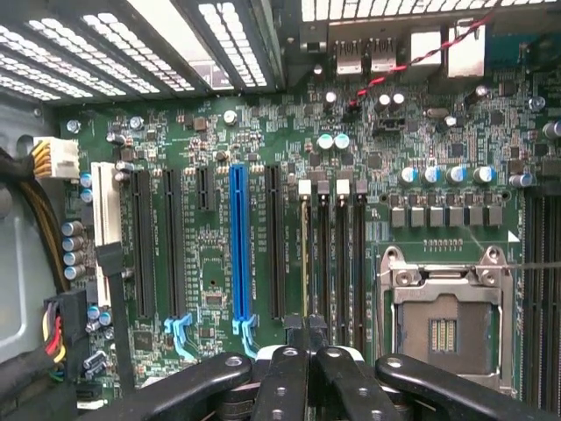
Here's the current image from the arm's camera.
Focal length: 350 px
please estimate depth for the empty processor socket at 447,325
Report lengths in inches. Its depth is about 7.8 in.
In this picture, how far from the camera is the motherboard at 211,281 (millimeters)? The camera is 213 mm from the motherboard at 211,281.
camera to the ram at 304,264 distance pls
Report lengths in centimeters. I'd say 20.4 cm.
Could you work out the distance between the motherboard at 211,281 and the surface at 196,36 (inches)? About 5.4 in, straight-line.
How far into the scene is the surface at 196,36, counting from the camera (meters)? It's roughly 0.130 m from the lens.
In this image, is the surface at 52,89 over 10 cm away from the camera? yep
